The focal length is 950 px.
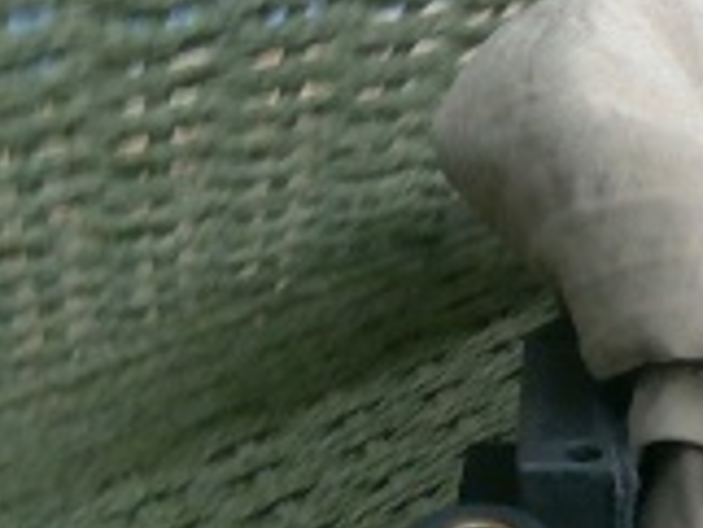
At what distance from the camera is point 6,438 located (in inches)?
8.93

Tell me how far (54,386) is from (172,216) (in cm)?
5.2

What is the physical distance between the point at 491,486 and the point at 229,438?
15.3 centimetres

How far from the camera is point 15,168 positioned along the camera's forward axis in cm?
19.2

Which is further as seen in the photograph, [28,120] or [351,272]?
[351,272]

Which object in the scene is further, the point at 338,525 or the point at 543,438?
the point at 338,525

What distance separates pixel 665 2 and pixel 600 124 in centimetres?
5.1

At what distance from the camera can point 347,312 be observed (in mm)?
263

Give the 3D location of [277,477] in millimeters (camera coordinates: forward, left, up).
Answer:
(228, 17, -50)

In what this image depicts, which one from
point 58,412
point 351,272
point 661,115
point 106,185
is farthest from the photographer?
point 351,272

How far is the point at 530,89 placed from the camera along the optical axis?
0.108 meters

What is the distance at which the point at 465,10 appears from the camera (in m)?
0.223

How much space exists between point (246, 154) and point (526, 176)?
12.5 cm

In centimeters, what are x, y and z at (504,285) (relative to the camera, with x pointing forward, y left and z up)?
(27.8, -4.5, -0.6)

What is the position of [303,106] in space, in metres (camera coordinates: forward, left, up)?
(0.217, 0.009, 0.034)

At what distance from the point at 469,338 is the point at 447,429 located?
0.031 metres

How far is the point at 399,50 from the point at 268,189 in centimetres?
4.4

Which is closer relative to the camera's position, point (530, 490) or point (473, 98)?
point (530, 490)

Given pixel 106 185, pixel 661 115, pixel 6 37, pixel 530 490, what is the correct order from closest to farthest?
pixel 530 490 → pixel 661 115 → pixel 6 37 → pixel 106 185

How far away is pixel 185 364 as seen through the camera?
0.245 m

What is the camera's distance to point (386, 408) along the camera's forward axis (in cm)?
24.5

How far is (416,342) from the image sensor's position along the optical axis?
260mm

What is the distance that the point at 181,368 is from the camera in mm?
245
